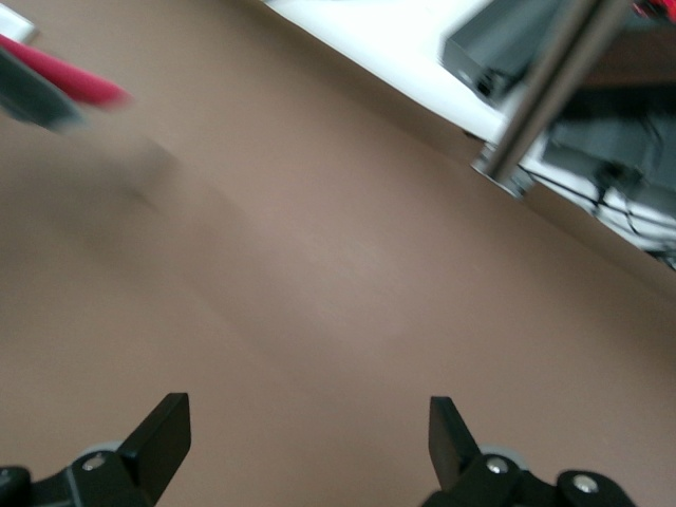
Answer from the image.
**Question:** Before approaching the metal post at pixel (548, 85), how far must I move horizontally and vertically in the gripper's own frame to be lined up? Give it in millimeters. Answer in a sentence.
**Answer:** To center the metal post at pixel (548, 85) on the tool axis, the gripper moves 220 mm to the right and 200 mm up.

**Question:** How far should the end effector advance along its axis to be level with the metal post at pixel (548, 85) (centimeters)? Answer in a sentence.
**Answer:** The remaining forward travel before the fingers are even with the metal post at pixel (548, 85) is 26.1 cm.

